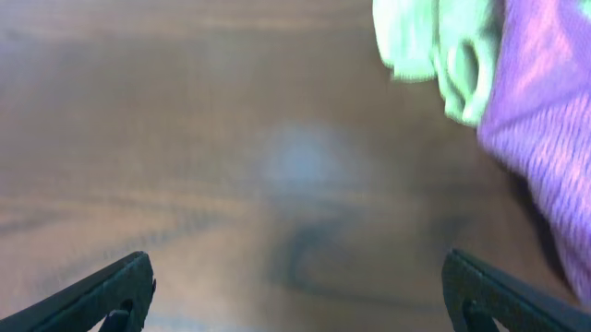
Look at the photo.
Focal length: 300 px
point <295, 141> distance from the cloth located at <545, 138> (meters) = 0.15
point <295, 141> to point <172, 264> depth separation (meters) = 0.04
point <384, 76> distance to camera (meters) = 0.25
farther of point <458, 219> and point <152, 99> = point <152, 99>
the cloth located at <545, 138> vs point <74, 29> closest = cloth located at <545, 138>
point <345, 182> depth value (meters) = 0.21
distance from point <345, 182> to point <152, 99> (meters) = 0.17
